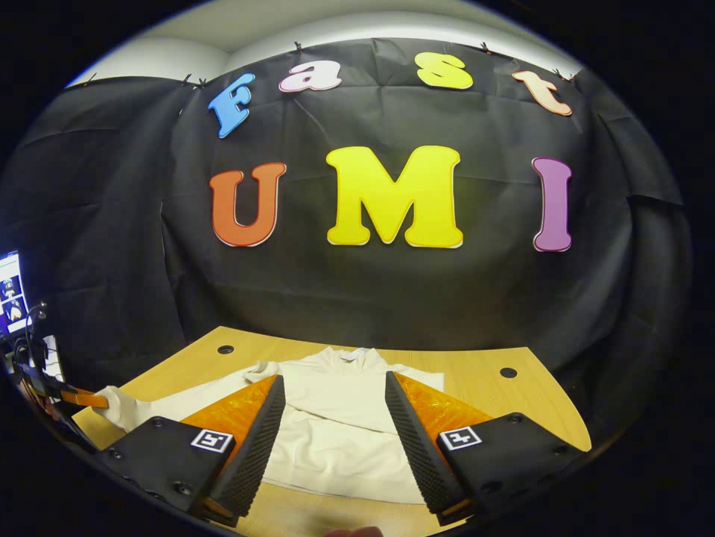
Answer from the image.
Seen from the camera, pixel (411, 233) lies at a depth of 0.603 metres.
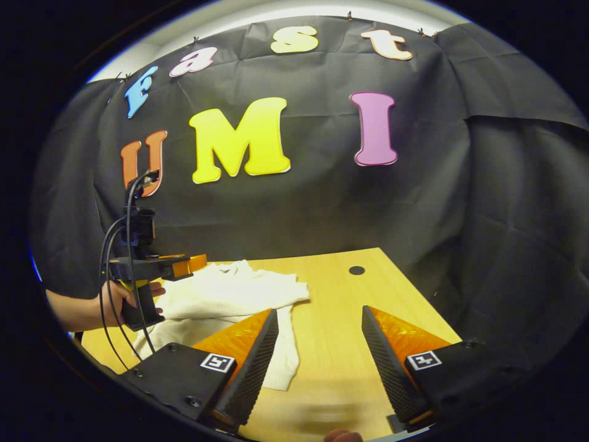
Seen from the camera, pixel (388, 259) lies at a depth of 0.640 metres.
